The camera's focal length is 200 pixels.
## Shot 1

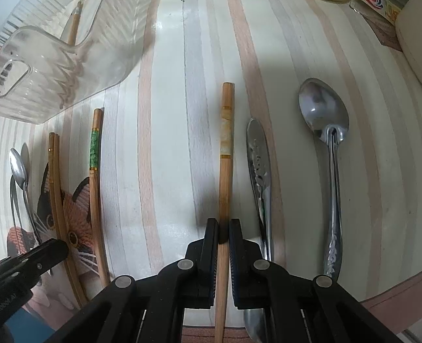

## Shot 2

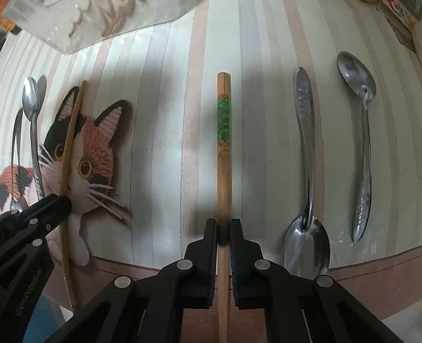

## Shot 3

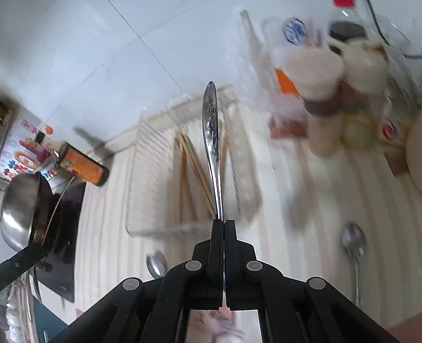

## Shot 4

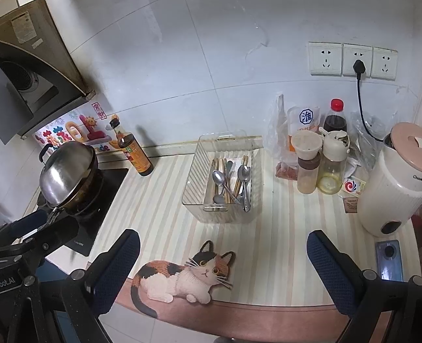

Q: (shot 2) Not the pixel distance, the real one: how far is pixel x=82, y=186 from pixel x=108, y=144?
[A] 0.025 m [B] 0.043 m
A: [B]
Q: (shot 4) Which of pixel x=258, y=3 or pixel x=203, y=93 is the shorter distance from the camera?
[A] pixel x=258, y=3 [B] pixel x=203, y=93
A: [A]
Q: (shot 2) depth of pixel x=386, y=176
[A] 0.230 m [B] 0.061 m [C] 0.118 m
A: [C]
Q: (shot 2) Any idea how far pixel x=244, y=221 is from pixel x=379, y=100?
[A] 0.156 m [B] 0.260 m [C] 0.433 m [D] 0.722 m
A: [A]
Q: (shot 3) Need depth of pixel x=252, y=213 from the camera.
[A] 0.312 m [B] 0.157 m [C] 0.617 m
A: [A]
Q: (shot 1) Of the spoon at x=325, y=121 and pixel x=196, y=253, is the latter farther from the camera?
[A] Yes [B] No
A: [B]
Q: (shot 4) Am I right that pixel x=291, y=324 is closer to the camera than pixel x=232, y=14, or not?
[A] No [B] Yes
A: [B]
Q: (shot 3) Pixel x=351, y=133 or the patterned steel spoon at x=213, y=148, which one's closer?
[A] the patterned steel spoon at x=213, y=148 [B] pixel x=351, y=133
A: [A]
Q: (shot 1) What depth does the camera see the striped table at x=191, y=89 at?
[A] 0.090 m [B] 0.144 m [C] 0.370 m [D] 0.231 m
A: [B]
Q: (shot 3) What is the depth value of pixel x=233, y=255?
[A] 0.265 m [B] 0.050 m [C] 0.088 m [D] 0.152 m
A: [C]
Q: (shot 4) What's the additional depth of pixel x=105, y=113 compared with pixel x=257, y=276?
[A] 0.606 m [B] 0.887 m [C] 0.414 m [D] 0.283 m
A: [D]
